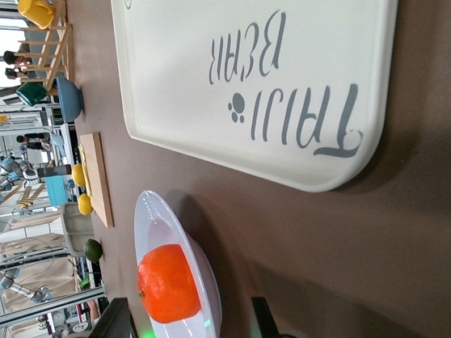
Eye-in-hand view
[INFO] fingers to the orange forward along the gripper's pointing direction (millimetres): 112
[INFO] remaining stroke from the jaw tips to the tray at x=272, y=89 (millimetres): 20
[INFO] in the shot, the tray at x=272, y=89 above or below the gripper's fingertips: above
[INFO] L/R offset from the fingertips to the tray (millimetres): right: 46
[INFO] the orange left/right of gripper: left
